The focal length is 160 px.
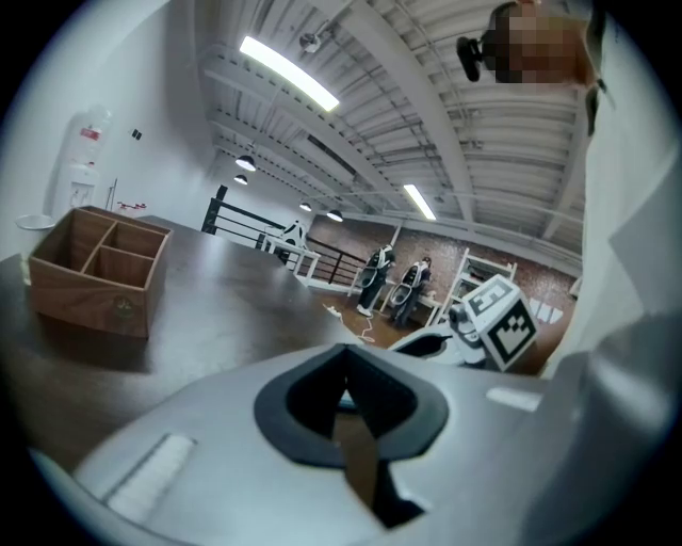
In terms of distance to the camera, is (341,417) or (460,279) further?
(460,279)

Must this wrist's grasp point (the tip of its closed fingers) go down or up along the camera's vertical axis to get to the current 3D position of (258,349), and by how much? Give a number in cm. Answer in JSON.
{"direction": "down", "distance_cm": 6.7}

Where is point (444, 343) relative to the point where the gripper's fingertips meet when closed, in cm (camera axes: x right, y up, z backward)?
(13.6, -5.2, -8.0)

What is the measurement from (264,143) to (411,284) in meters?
4.544

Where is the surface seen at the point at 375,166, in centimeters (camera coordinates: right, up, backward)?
(72.7, 218.1, -307.4)

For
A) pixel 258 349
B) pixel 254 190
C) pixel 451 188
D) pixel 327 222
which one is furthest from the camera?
pixel 327 222

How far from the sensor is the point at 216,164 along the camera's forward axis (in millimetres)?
3620

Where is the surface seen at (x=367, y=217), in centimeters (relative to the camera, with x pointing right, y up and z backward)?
(77.8, 158.2, -475.5)

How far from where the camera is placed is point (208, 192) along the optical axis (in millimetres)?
3754

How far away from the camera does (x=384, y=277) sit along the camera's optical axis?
10.255ft

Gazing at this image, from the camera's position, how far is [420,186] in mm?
3017

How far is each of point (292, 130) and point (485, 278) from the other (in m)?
4.811

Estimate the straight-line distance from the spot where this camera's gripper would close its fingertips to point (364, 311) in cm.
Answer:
319.7

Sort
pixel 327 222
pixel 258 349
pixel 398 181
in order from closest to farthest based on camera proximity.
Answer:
pixel 258 349, pixel 398 181, pixel 327 222

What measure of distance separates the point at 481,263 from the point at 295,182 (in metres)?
5.397

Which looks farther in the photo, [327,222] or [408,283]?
[327,222]

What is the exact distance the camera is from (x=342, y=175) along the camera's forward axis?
133.72 inches

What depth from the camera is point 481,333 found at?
0.128 meters

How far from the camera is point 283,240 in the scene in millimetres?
2254

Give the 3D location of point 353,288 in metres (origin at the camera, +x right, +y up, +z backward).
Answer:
(0.292, -0.496, -4.001)

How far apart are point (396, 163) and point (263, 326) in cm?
342.3

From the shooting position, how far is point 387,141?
2.195 m

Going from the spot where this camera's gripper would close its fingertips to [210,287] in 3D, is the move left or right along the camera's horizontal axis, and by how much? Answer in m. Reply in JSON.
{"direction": "left", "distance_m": 0.295}

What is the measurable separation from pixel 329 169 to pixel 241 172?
9.953 ft

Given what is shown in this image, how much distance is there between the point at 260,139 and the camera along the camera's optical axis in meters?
2.910

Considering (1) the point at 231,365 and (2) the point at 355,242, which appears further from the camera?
(2) the point at 355,242

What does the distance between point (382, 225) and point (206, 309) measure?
4.638 meters
